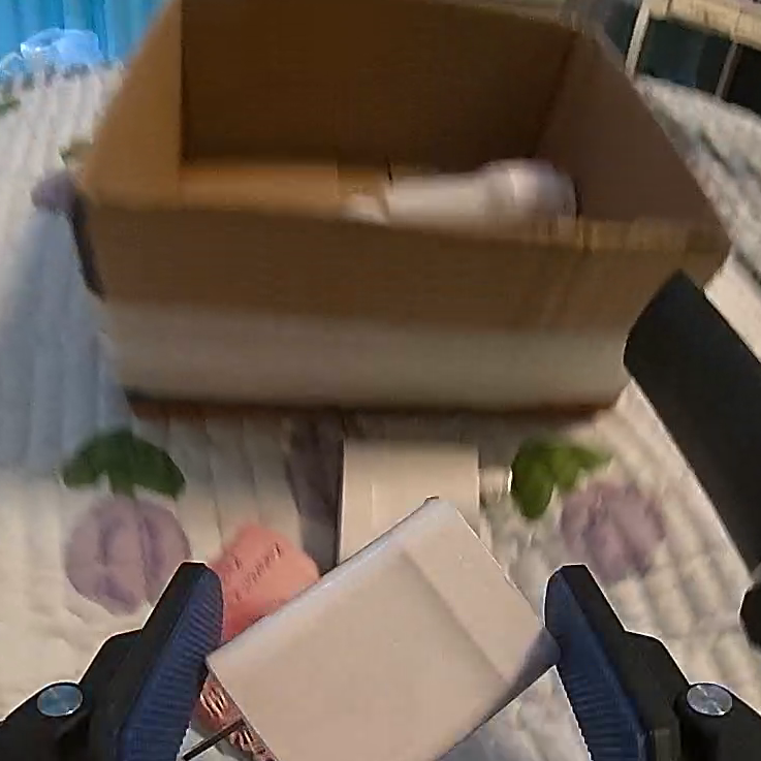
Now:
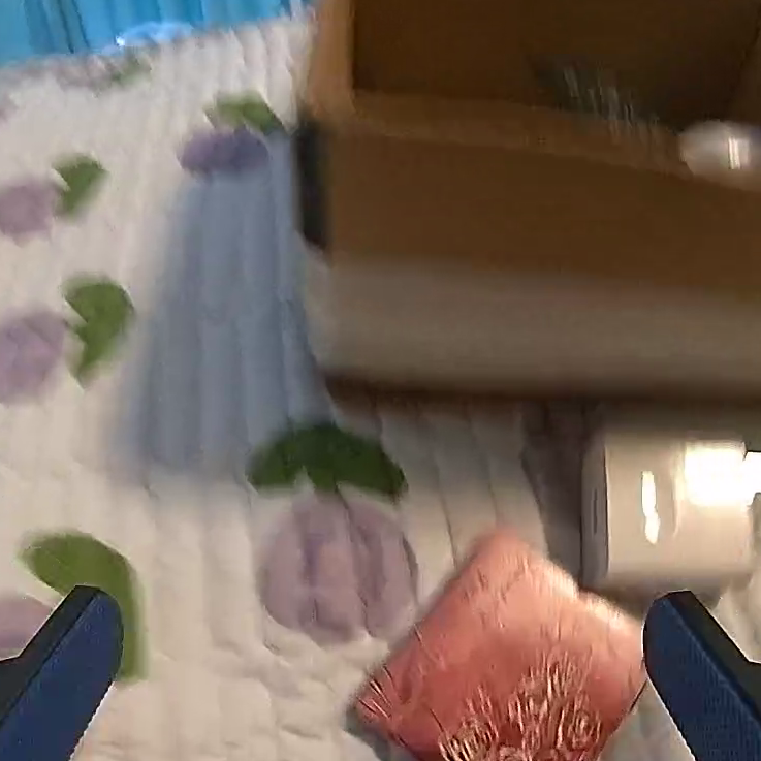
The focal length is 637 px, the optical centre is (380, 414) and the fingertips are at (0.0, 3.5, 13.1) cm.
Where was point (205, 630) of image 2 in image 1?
[24, 598]
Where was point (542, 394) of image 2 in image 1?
[308, 408]
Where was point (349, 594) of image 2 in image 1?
[135, 572]
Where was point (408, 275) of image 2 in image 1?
[166, 313]
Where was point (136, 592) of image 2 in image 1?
out of view
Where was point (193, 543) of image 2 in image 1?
[17, 530]
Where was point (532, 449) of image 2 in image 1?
[295, 455]
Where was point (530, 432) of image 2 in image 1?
[295, 440]
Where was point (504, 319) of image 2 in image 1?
[249, 346]
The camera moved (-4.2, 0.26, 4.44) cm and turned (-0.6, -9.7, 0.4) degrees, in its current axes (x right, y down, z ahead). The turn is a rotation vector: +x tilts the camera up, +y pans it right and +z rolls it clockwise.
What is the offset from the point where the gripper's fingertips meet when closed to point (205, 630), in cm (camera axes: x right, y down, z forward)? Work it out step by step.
Match in image 1: (24, 598)
Lens distortion: too large to triangulate
Estimated depth ≈ 16.8 cm
Right of the camera ≈ -4.9 cm
Down from the camera ≈ 6.1 cm
From the fingertips = (right, down, depth) − fingertips = (-4.9, 6.1, 16.8) − (0.0, 3.5, 13.1) = (-4.9, 2.6, 3.7) cm
Is that point where the fingertips would close? no
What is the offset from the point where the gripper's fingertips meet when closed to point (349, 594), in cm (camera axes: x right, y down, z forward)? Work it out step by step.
Match in image 1: (135, 572)
Lens distortion: too large to triangulate
Estimated depth ≈ 17.9 cm
Right of the camera = (x − centre x) × depth / focal length = (349 − 380) × 17.9 / 637 = -0.9 cm
Down from the camera = (y − centre y) × depth / focal length = (594 − 414) × 17.9 / 637 = 5.1 cm
From the fingertips = (right, down, depth) − fingertips = (-0.9, 5.1, 17.9) − (0.0, 3.5, 13.1) = (-0.9, 1.6, 4.8) cm
Is that point where the fingertips would close? no
